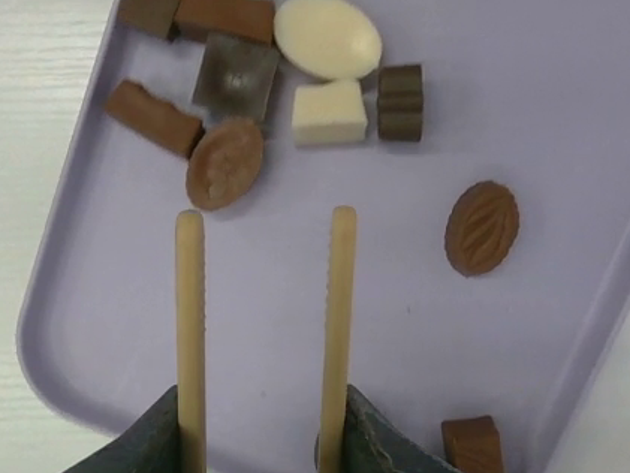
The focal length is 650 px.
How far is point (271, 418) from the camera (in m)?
0.271
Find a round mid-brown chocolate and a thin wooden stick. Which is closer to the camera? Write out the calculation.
Round mid-brown chocolate: at (481, 232), depth: about 23.8 cm
Thin wooden stick: at (190, 246), depth: about 11.3 cm
Compare the depths: 11.3 < 23.8
Answer: thin wooden stick
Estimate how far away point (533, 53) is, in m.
0.238
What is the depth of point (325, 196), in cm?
25.4
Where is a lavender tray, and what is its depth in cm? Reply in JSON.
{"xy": [582, 56], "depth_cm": 23.8}
